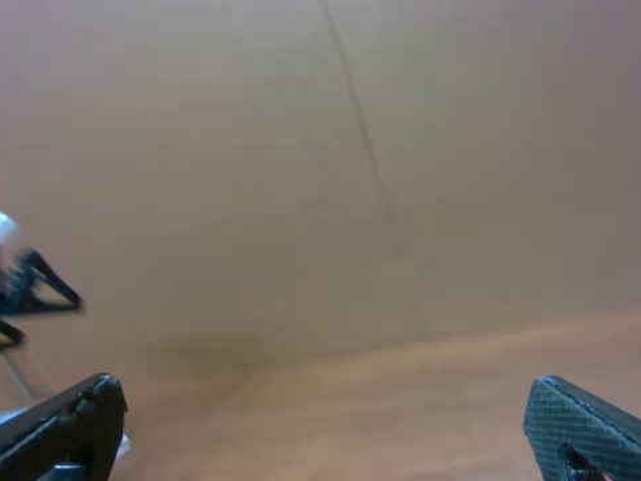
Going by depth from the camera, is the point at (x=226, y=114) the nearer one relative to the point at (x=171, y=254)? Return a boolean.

true

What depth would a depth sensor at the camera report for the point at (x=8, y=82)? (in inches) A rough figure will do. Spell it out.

twenty-eight inches

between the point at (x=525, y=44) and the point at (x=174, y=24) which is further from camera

the point at (x=174, y=24)

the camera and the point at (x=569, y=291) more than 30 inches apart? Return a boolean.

false

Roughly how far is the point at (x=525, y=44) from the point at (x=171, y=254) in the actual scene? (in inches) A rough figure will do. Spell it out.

twenty-four inches

